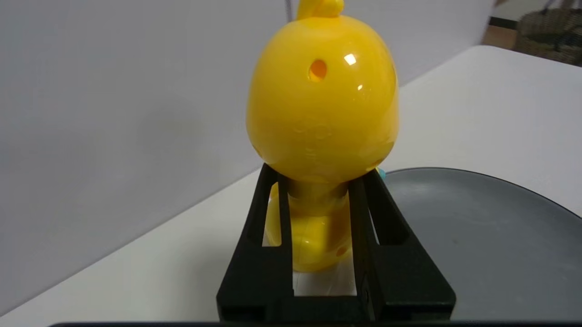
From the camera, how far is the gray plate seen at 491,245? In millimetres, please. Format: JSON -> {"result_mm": 235}
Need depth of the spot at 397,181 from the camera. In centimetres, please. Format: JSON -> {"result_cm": 29}
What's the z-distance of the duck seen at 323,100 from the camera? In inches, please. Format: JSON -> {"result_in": 3}
